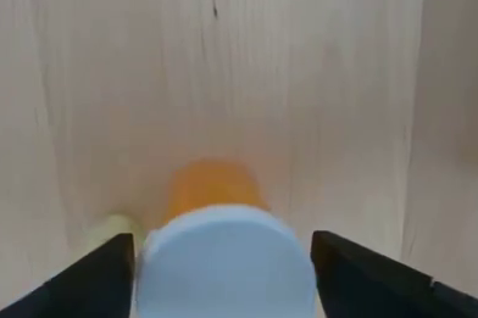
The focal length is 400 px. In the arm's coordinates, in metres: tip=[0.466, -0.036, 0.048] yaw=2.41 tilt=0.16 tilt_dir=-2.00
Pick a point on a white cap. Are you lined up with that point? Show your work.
White cap: at (227, 286)
Going straight down, the gripper lands at: (224, 251)
Offset right in the picture ≈ 0.000 m
Offset up in the picture ≈ -0.001 m
Picture right, in the arm's axes = (cos(yaw), sin(yaw)) = (cos(2.41), sin(2.41)) = (-0.744, 0.668)
Picture up, in the arm's axes = (-sin(yaw), cos(yaw)) = (-0.668, -0.744)
Move = offset right · picture right + offset up · picture up = 0.000 · (-0.744, 0.668) + (-0.001) · (-0.668, -0.744) = (0.001, 0.001) m
New position = tip + move = (0.466, -0.036) + (0.001, 0.001) = (0.467, -0.035) m
Length of the move = √(0.001² + 0.001²) = 0.001 m
Lined up (within 0.02 m)? 0.001 < 0.02, so yes
